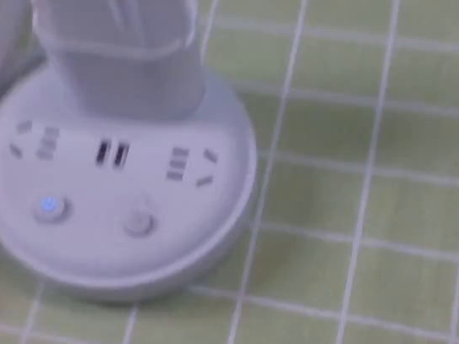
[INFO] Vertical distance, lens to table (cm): 34.4
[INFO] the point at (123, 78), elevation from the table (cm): 6.2
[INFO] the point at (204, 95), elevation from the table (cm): 3.0
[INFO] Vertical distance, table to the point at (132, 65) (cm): 7.2
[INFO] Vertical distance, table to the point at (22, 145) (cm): 3.0
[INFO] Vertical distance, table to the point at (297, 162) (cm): 0.0
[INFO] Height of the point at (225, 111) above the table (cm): 3.0
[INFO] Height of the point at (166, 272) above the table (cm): 2.6
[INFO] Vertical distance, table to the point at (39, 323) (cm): 0.0
